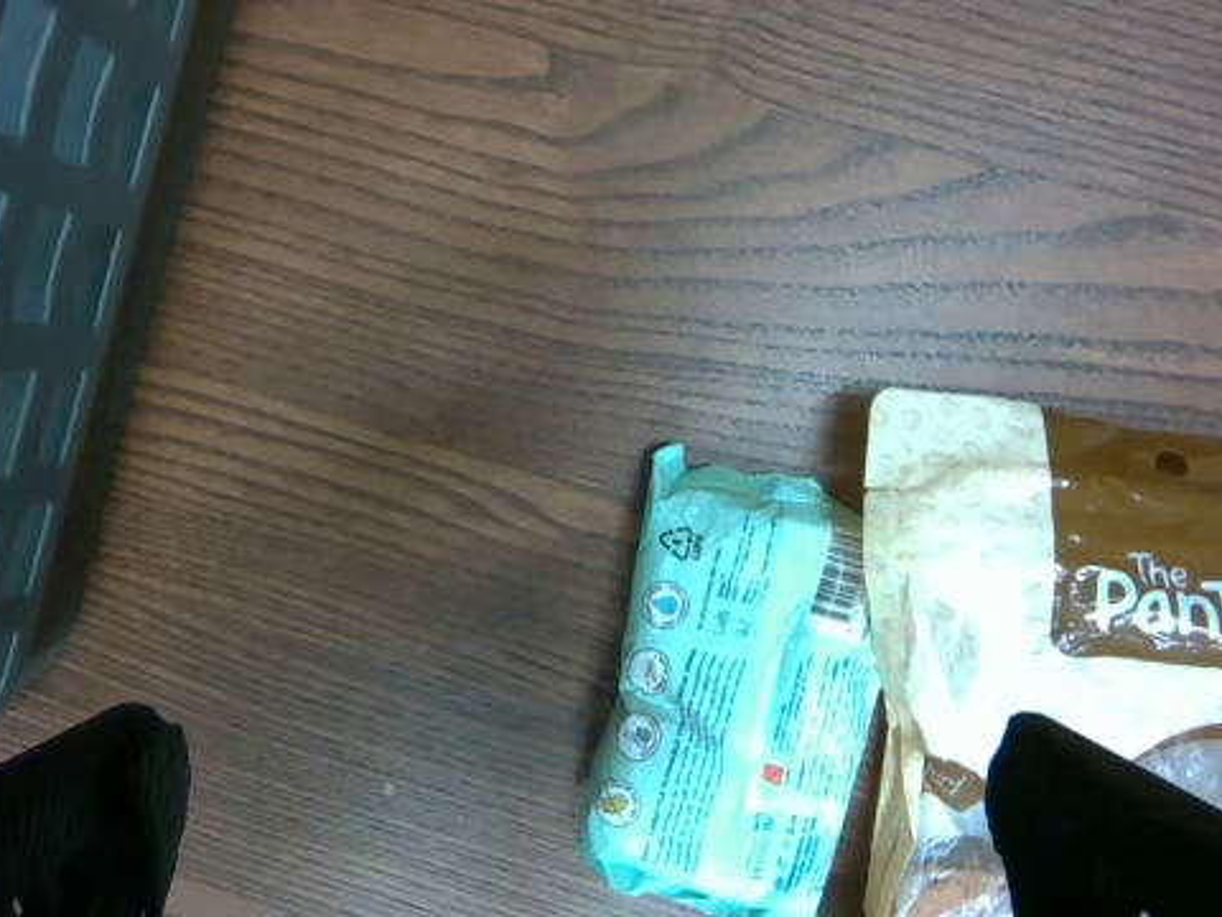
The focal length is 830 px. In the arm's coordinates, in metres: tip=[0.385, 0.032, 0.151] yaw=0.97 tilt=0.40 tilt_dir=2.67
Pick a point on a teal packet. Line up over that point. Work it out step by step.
Teal packet: at (734, 742)
Spot straight below the gripper: (602, 542)
Gap right in the picture: about 0.037 m
Gap up in the picture: about -0.051 m
Picture right, in the arm's axes = (cos(yaw), sin(yaw)) = (cos(0.97), sin(0.97)) = (0.565, 0.825)
Picture up, in the arm's axes = (-sin(yaw), cos(yaw)) = (-0.825, 0.565)
Move = gap right * picture right + gap up * picture up = 0.037 * (0.565, 0.825) + (-0.051) * (-0.825, 0.565) = (0.063, 0.002) m
Target = tip + move = (0.385, 0.032) + (0.063, 0.002) = (0.448, 0.034) m
Distance to move = sqrt(0.063^2 + 0.002^2) = 0.063 m
Lined up before the move (within 0.02 m)? 0.063 >= 0.02, so no
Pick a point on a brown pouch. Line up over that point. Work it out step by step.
Brown pouch: at (1129, 574)
Spot straight below the gripper: (602, 542)
Gap right in the picture: about 0.128 m
Gap up in the picture: about 0.002 m
Picture right, in the arm's axes = (cos(yaw), sin(yaw)) = (cos(0.97), sin(0.97)) = (0.565, 0.825)
Picture up, in the arm's axes = (-sin(yaw), cos(yaw)) = (-0.825, 0.565)
Move = gap right * picture right + gap up * picture up = 0.128 * (0.565, 0.825) + 0.002 * (-0.825, 0.565) = (0.071, 0.107) m
Target = tip + move = (0.385, 0.032) + (0.071, 0.107) = (0.456, 0.139) m
Distance to move = sqrt(0.071^2 + 0.107^2) = 0.128 m
Lined up before the move (within 0.02 m)? 0.128 >= 0.02, so no
